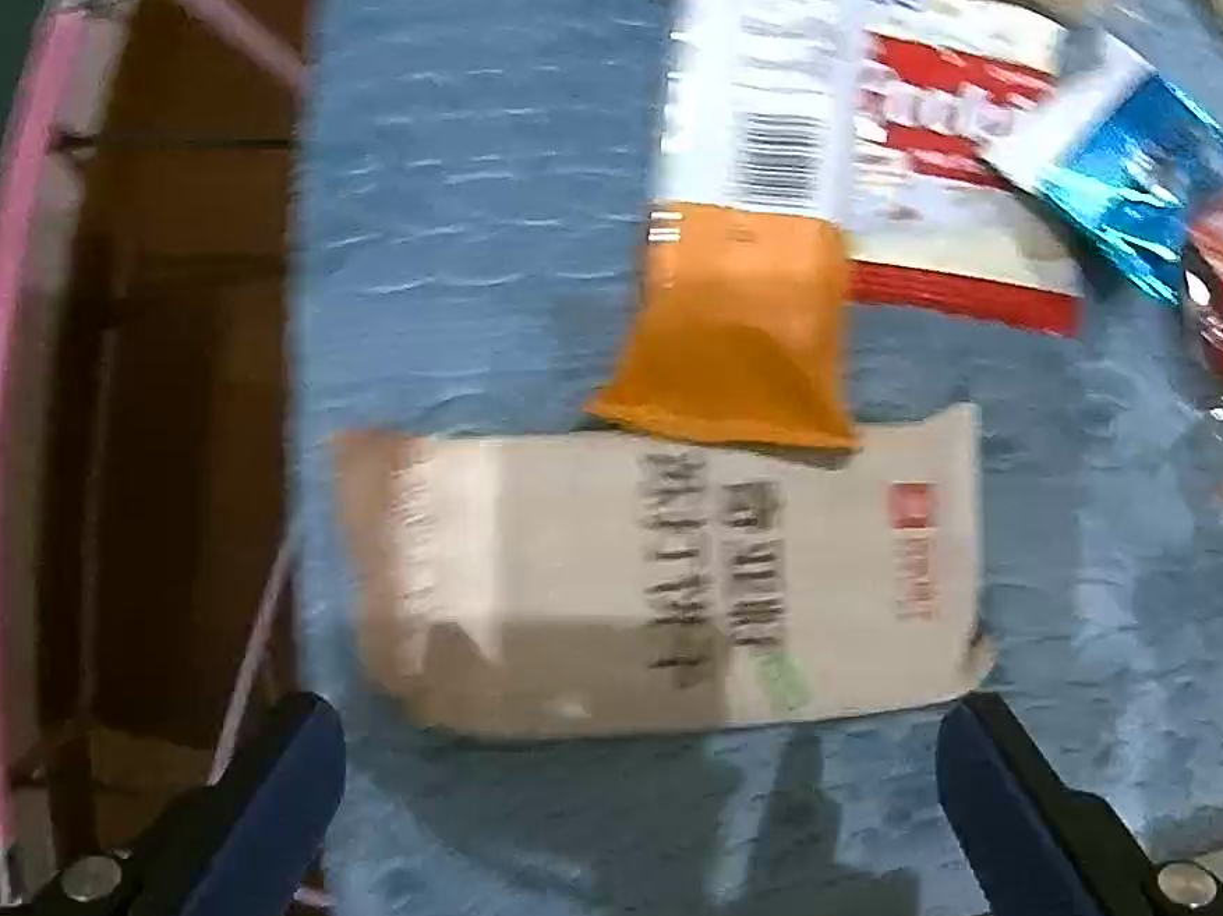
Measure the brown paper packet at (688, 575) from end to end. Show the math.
Physical size ~ 12.6 cm
Edge pixels: (357, 590), (981, 562)
Apparent size = sqrt((981 - 357)**2 + (590 - 562)**2) = 625 px
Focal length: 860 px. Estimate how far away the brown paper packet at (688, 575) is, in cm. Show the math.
Depth = focal length * physical size / apparent size = 860 * 12.6 / 625 = 17.3 cm
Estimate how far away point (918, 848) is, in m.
0.171
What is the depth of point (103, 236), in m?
0.804
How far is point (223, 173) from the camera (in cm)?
84.8
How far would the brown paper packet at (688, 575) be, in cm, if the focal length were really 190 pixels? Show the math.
Depth = focal length * physical size / apparent size = 190 * 12.6 / 625 = 3.8 cm
